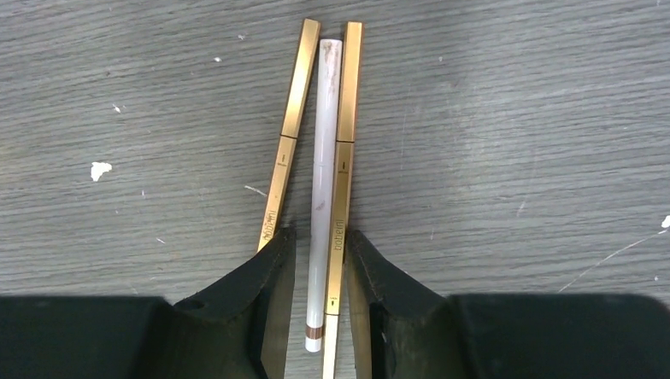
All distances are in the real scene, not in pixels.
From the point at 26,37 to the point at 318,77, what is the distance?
0.359 ft

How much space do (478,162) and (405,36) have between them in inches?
2.08

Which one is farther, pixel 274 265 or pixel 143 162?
pixel 143 162

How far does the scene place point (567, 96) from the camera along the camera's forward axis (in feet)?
0.427

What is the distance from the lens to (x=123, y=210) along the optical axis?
152mm

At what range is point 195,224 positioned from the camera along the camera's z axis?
0.152 m

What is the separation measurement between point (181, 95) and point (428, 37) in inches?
3.59

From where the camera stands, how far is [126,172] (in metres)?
0.146

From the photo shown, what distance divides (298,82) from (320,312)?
95 millimetres

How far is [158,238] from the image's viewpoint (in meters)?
0.155

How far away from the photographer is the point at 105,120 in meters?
0.141

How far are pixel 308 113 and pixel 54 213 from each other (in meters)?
0.118

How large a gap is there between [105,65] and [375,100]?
0.331ft

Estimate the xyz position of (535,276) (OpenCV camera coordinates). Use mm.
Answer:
(82, 36, 151)

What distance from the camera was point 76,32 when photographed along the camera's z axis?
131 mm

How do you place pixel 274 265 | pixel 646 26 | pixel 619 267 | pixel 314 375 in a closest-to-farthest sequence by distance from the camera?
pixel 274 265
pixel 646 26
pixel 619 267
pixel 314 375

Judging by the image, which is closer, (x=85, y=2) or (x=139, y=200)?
(x=85, y=2)

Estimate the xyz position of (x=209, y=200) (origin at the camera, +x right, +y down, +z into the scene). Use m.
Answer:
(-0.051, 0.004, 0.148)

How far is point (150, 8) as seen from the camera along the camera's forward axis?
0.128 metres

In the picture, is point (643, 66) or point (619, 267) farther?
point (619, 267)

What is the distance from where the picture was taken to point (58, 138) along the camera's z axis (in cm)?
14.4

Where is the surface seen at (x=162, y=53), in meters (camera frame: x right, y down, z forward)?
(-0.062, -0.049, 0.132)

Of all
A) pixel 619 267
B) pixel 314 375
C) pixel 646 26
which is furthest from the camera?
pixel 314 375
